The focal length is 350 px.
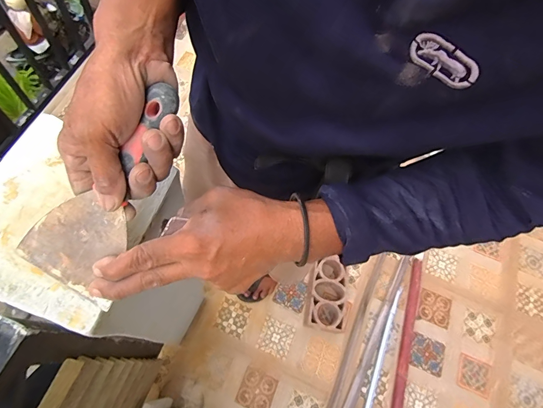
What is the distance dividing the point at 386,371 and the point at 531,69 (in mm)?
1241

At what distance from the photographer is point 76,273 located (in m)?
0.301

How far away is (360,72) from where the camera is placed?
0.731 ft

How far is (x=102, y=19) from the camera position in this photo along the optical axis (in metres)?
0.243

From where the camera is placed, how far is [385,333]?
126.7 cm

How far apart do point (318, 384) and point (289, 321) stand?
8.08 inches

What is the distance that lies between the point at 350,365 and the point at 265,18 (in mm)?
1211

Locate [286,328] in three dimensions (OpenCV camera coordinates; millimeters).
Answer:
(47, 426, 1245)

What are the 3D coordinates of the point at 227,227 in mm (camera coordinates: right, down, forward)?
(-38, 19, 295)

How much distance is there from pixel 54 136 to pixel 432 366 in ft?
4.351

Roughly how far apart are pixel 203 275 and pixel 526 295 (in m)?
1.497

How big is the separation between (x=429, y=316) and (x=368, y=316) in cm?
22.3

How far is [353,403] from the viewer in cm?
116.1

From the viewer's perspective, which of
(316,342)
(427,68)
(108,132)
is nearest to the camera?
(427,68)

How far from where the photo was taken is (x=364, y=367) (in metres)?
1.215

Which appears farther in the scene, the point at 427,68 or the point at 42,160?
the point at 42,160

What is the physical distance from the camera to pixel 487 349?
129.9cm

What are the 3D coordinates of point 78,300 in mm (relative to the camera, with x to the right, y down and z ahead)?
(-177, 88, 310)

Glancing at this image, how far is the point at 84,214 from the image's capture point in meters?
0.290

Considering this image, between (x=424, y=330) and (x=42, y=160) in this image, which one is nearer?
(x=42, y=160)

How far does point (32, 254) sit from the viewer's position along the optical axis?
0.299 meters

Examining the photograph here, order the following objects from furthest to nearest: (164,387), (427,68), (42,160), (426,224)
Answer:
1. (164,387)
2. (42,160)
3. (426,224)
4. (427,68)

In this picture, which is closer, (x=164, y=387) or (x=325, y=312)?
(x=164, y=387)
